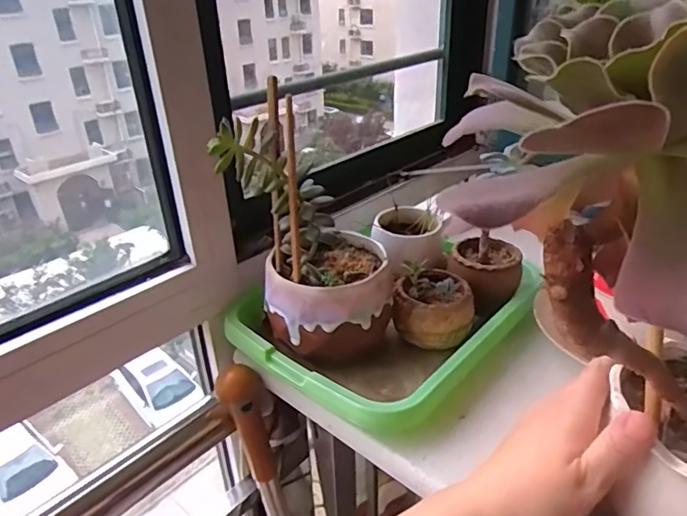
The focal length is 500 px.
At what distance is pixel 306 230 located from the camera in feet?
1.465

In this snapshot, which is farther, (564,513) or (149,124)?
(149,124)

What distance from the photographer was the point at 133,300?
48.5cm

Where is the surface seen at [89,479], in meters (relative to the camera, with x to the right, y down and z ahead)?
(-0.239, 0.207, 0.470)

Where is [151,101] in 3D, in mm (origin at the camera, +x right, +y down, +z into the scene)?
(-172, -139, 447)

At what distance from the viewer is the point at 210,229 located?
0.521 metres

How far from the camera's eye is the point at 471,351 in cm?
48.4

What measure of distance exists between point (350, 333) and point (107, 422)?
0.534m

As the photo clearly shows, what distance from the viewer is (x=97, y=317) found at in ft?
1.513

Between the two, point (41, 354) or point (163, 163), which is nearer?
point (41, 354)

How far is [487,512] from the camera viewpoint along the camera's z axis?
0.966 ft

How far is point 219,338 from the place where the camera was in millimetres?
576

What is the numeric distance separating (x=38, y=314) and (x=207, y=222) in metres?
0.174

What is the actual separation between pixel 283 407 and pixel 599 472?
1.239ft

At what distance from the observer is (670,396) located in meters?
0.284

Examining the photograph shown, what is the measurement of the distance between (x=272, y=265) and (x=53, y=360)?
20.7 cm

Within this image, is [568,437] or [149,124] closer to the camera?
[568,437]

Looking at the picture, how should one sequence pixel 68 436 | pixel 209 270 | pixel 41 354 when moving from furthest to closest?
1. pixel 68 436
2. pixel 209 270
3. pixel 41 354

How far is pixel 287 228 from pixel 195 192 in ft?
0.384

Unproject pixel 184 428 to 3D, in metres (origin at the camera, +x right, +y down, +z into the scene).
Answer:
(-0.167, 0.178, 0.526)

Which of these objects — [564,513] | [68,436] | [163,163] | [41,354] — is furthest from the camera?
[68,436]

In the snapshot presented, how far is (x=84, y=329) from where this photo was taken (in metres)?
0.452

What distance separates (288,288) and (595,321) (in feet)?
1.019
